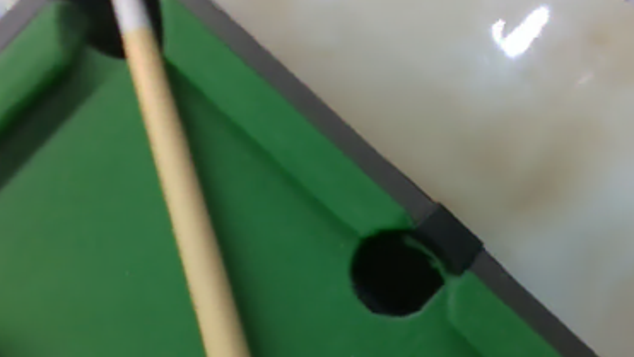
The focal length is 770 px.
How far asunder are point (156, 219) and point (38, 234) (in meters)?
0.05

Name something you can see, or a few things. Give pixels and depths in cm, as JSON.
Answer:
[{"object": "cue", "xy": [187, 226], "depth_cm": 29.2}, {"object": "corner pocket", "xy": [397, 272], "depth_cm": 30.8}]

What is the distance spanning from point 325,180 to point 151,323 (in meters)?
0.09

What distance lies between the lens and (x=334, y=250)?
0.976 ft

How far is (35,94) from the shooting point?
304mm

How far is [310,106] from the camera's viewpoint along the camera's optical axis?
0.941 ft

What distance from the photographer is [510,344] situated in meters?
0.28

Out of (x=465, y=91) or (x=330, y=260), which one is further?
(x=465, y=91)

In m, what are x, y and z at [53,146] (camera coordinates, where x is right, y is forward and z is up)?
(-0.103, 0.309, 0.013)

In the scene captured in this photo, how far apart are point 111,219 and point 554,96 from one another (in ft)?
0.67

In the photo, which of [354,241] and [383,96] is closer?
[354,241]

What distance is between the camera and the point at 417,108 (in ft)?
1.17

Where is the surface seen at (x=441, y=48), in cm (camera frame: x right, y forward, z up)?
(5.8, 35.8, 6.0)

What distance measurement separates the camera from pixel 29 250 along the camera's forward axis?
306 millimetres

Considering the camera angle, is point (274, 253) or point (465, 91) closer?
point (274, 253)

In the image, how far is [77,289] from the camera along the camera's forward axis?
11.95 inches

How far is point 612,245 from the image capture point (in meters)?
0.34
